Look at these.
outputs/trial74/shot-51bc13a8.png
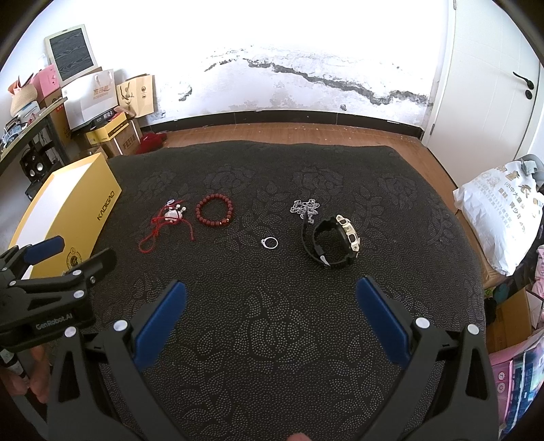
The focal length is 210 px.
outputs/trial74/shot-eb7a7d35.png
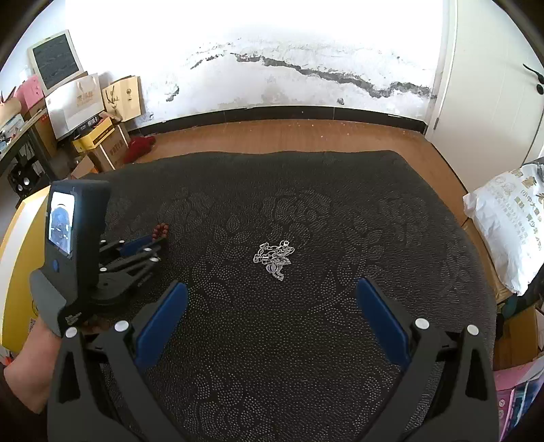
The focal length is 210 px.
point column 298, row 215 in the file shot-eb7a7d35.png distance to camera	26.5 centimetres.
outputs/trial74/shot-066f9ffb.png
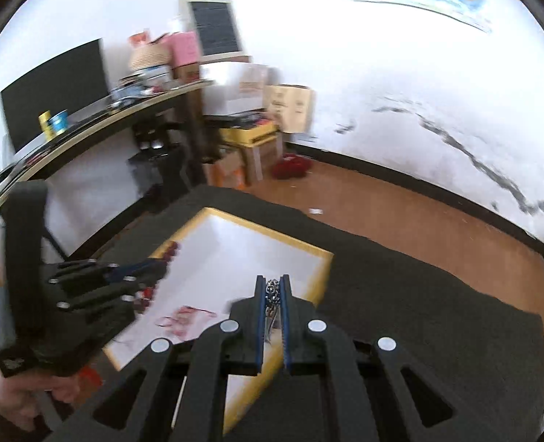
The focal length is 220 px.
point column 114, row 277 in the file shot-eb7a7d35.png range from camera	13.4 centimetres.
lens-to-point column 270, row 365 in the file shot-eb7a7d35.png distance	16.0 centimetres.
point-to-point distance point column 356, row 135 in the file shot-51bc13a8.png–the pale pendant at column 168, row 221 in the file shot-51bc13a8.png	144.5 centimetres.
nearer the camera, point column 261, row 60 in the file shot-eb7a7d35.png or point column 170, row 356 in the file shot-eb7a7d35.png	Point column 170, row 356 in the file shot-eb7a7d35.png.
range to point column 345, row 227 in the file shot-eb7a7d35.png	25.0 centimetres.
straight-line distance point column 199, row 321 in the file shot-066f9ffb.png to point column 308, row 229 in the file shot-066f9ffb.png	30.3 centimetres.
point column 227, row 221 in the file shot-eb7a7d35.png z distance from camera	26.5 centimetres.
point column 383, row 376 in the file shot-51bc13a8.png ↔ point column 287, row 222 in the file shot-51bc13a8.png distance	24.5 centimetres.
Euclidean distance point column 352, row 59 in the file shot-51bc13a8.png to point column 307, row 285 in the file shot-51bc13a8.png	153.6 centimetres.
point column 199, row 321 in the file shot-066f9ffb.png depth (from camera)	34.5 centimetres.
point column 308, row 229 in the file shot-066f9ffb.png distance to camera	50.3 centimetres.
